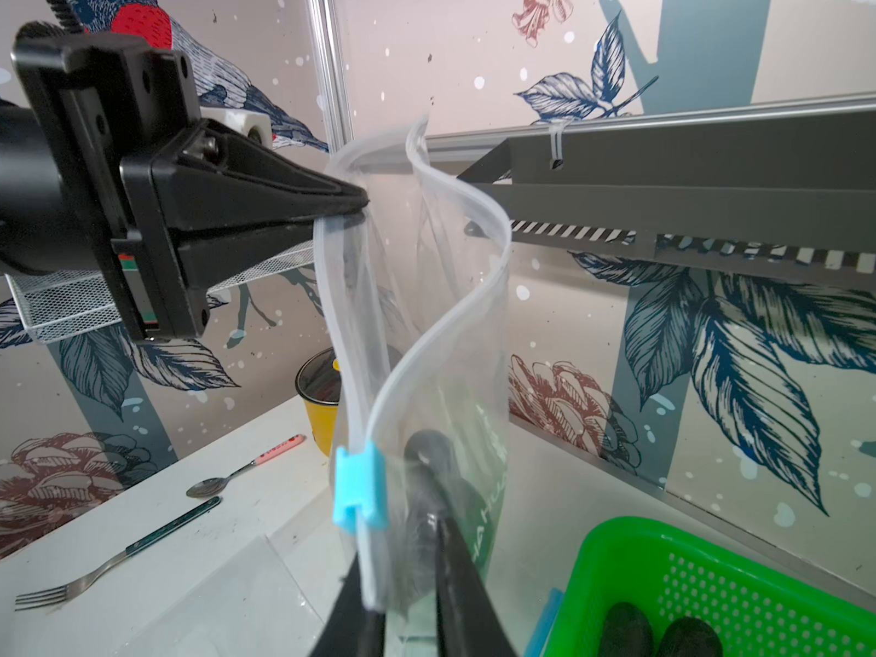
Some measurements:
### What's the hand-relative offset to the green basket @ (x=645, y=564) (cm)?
right: 22.2cm / down: 26.0cm / forward: 15.8cm

